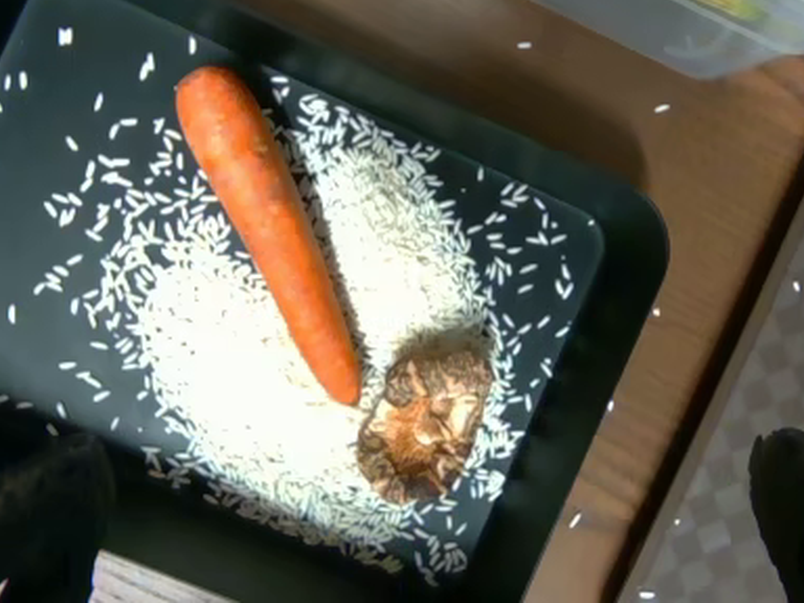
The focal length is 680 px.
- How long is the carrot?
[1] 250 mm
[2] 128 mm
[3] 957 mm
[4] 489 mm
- 2
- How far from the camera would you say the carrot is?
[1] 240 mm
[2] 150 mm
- 1
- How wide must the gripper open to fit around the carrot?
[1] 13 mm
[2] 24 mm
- 2
